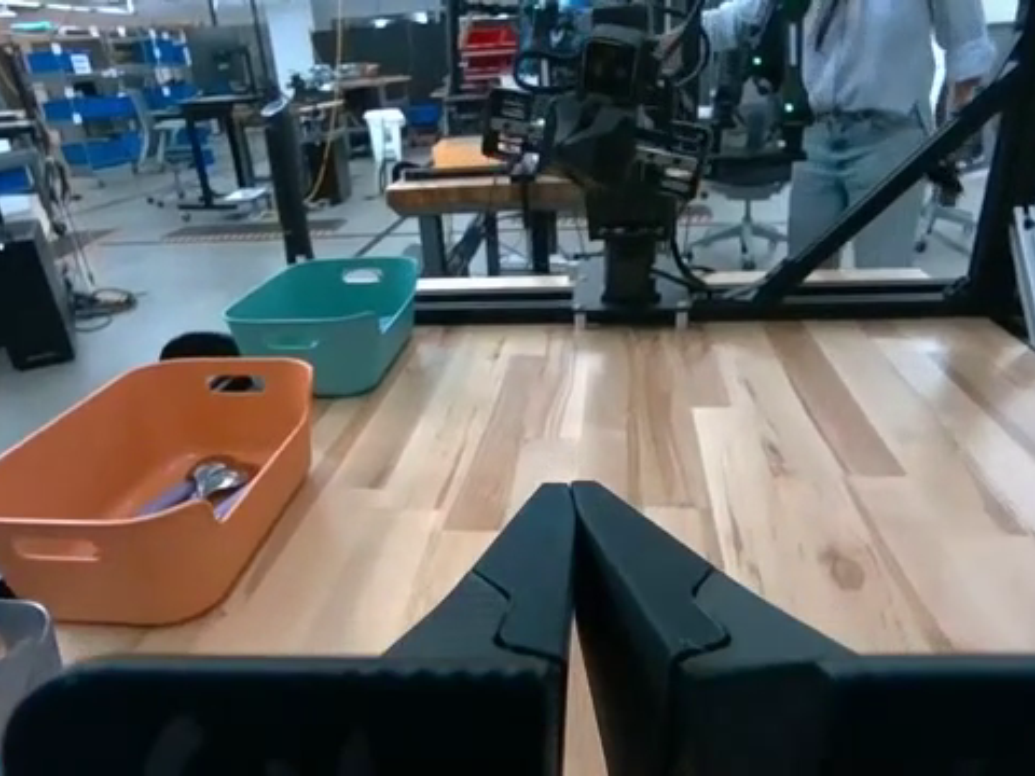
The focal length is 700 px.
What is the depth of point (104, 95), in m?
4.77
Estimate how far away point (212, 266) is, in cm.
433.3
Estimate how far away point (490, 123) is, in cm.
57.0
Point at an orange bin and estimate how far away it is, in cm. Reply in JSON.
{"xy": [126, 567], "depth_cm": 35.2}
